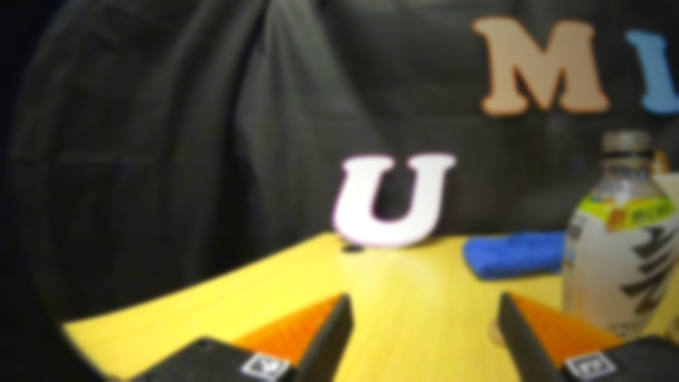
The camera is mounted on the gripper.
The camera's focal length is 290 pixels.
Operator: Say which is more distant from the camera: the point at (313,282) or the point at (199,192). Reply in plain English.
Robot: I'd go with the point at (199,192).
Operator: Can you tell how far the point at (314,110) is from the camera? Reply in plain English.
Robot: About 0.804 meters.
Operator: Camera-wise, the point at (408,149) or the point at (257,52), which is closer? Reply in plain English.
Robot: The point at (408,149) is nearer the lens.
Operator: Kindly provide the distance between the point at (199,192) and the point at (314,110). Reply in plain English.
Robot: They're about 0.448 meters apart.
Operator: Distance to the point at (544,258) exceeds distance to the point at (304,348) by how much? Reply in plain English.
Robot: Roughly 0.252 meters farther from the camera.
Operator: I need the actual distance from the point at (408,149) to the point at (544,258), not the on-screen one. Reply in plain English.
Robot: ~0.475 meters
